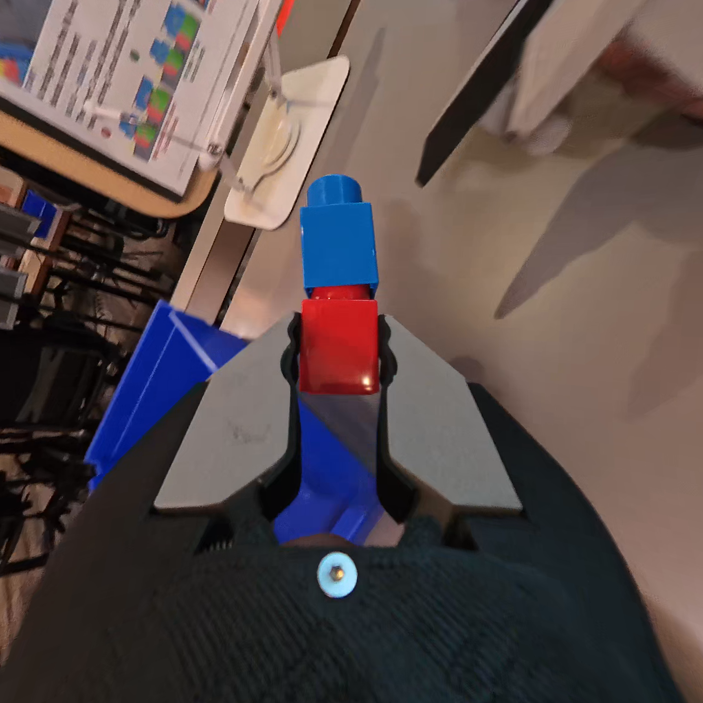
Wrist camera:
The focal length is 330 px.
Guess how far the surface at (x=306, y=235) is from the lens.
about 13.8 cm

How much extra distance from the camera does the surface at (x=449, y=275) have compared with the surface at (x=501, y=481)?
about 19.9 cm

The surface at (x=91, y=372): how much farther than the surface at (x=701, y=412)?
about 157.3 cm

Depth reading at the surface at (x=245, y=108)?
about 104.9 cm

